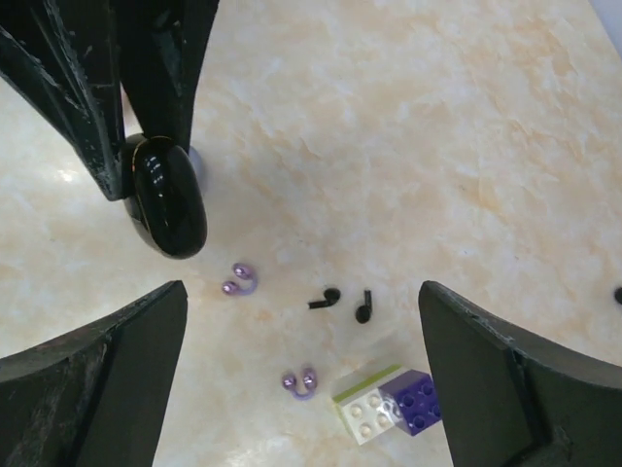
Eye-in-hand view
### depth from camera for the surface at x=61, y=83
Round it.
15 centimeters

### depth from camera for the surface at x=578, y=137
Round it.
45 centimeters

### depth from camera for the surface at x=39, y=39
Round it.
14 centimeters

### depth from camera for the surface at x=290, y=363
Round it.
36 centimeters

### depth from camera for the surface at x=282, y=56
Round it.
41 centimeters

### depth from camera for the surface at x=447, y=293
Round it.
13 centimeters

